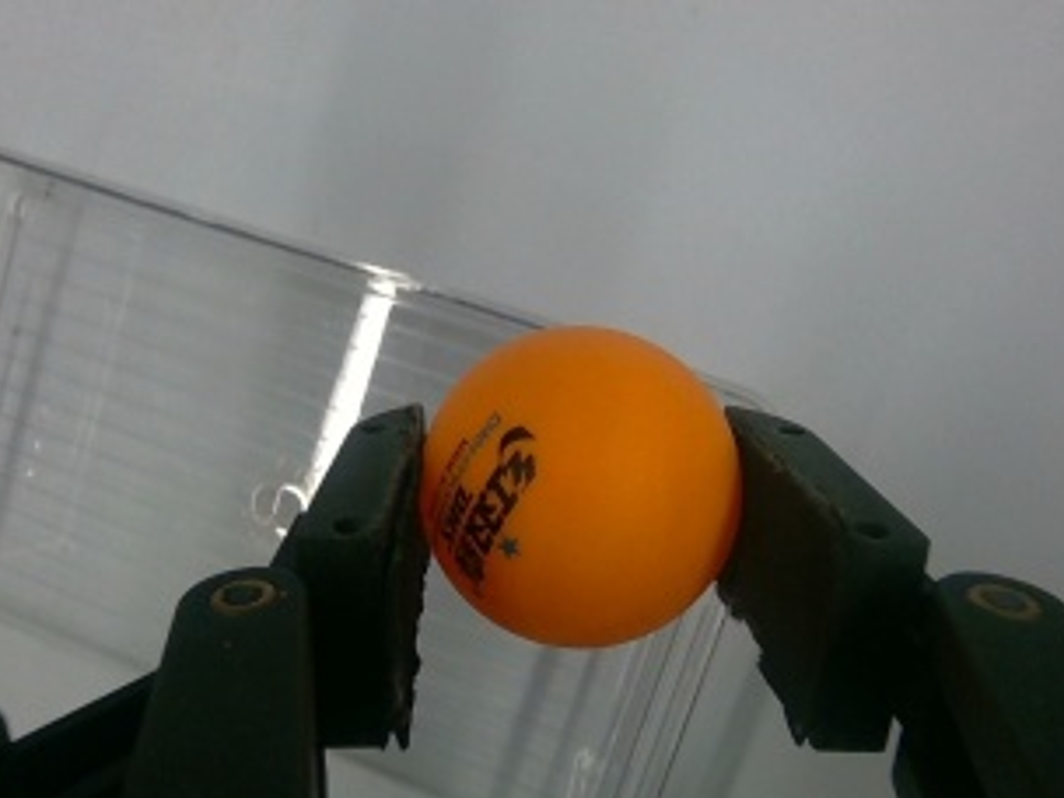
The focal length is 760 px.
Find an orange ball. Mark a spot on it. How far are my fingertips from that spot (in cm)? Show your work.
Where the fingertips would meet: at (572, 470), depth ≈ 11.4 cm
Orange ball: at (582, 463), depth ≈ 7.4 cm
Forward = object depth - fingertip depth = 7.4 - 11.4 = -4.0 cm
Right of the fingertips ≈ -0.2 cm
Down from the fingertips ≈ -0.3 cm
Straight-line distance = √(forward² + right² + down²) = √((-4.0)² + (-0.2)² + (-0.3)²) = 4.0 cm
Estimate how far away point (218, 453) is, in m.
0.261
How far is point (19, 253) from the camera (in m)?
0.271
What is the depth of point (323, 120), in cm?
24.9
